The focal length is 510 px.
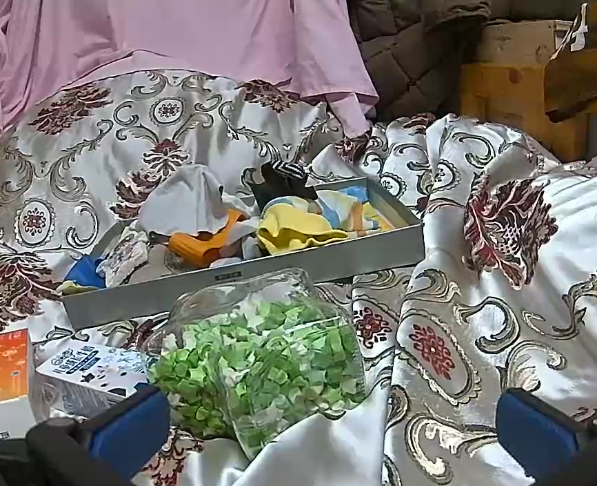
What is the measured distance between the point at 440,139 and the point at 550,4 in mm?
374

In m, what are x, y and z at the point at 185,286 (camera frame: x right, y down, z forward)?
(-0.102, 0.038, 0.456)

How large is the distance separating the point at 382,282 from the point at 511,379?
0.526 feet

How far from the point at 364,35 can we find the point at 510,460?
0.875 m

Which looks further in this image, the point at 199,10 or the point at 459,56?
the point at 199,10

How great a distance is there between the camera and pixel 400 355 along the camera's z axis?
0.309m

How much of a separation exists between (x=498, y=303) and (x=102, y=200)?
579 mm

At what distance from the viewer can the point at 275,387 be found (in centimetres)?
29.0

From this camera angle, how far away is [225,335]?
1.114 ft

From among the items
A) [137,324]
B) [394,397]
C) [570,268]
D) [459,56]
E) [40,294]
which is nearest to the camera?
[394,397]

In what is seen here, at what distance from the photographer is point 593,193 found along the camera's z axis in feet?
1.199

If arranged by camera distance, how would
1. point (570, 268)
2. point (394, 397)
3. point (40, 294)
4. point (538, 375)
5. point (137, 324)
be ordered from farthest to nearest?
point (40, 294)
point (137, 324)
point (570, 268)
point (538, 375)
point (394, 397)

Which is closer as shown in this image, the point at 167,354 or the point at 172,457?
the point at 172,457

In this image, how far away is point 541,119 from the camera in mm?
622

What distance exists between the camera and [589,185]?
1.227 feet

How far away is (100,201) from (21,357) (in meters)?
0.424

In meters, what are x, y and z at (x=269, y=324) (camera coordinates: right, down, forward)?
(-0.020, 0.055, 0.342)

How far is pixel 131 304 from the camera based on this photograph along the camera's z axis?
1.505ft

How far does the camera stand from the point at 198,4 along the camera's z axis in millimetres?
1137

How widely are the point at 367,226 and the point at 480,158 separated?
178 mm

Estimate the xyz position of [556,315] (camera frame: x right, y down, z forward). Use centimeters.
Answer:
(19.2, 5.2, 34.5)

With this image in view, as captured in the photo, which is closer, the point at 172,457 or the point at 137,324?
the point at 172,457

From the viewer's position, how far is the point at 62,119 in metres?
0.819
